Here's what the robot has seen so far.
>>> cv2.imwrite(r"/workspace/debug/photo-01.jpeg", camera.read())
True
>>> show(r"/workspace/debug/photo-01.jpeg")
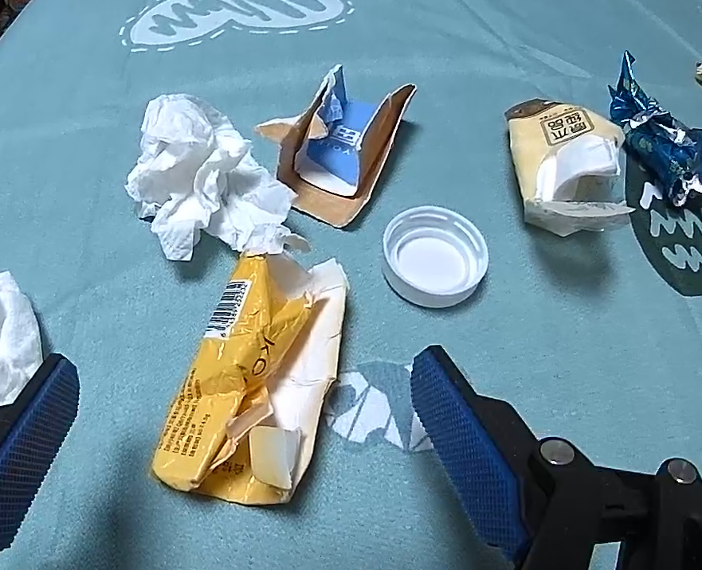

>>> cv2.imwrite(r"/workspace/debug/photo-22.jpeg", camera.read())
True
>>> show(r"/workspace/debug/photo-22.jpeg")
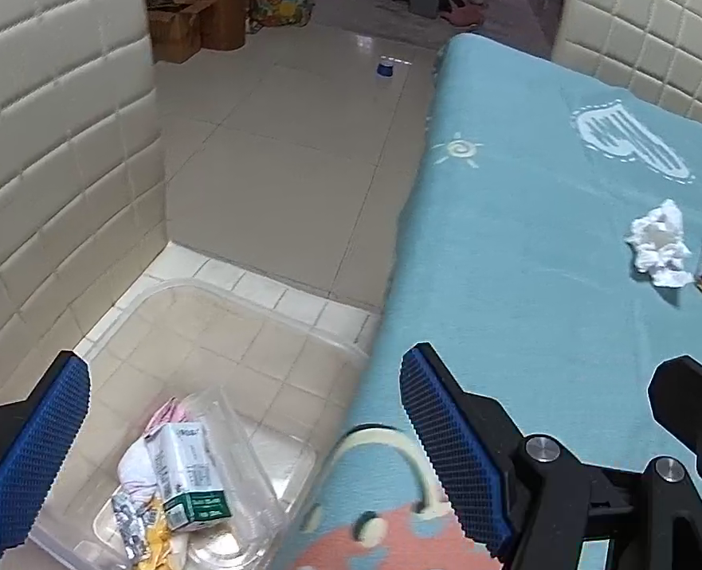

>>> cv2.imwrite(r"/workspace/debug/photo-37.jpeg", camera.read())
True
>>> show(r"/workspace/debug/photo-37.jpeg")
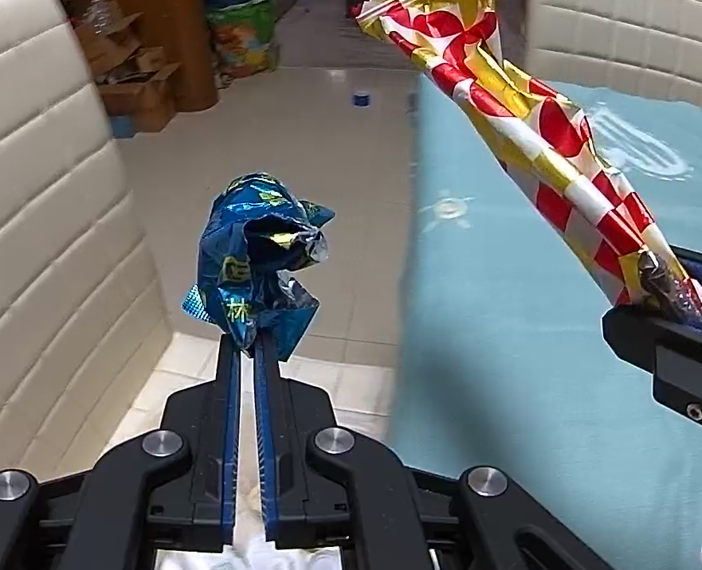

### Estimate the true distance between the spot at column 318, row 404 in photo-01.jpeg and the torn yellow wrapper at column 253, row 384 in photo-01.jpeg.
Straight-line distance, the spot at column 318, row 404 in photo-01.jpeg to the torn yellow wrapper at column 253, row 384 in photo-01.jpeg: 2.0 cm.

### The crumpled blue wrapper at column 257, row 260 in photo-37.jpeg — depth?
The distance between the lens and the crumpled blue wrapper at column 257, row 260 in photo-37.jpeg is 11.9 cm.

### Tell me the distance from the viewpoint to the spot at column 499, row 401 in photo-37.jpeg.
The spot at column 499, row 401 in photo-37.jpeg lies at roughly 24.9 cm from the camera.

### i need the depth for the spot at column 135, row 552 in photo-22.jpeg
The estimated depth of the spot at column 135, row 552 in photo-22.jpeg from the camera is 37.8 cm.

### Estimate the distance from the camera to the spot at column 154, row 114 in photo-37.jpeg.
The distance between the lens and the spot at column 154, row 114 in photo-37.jpeg is 190.8 cm.

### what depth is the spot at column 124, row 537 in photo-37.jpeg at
Seen from the camera, the spot at column 124, row 537 in photo-37.jpeg lies at a depth of 5.7 cm.

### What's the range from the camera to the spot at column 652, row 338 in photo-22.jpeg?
Looking through the camera, the spot at column 652, row 338 in photo-22.jpeg is about 27.4 cm away.

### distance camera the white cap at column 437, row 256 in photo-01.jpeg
The distance between the lens and the white cap at column 437, row 256 in photo-01.jpeg is 18.1 cm.

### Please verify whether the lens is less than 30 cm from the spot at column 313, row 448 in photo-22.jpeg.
no

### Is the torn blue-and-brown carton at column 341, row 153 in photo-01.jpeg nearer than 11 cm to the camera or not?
no

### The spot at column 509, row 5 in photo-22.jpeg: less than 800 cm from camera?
yes

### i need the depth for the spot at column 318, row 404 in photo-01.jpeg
The distance between the lens and the spot at column 318, row 404 in photo-01.jpeg is 14.0 cm.

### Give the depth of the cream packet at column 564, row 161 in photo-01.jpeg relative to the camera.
Looking through the camera, the cream packet at column 564, row 161 in photo-01.jpeg is about 18.2 cm away.

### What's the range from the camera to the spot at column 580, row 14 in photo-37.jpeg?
The spot at column 580, row 14 in photo-37.jpeg lies at roughly 57.3 cm from the camera.

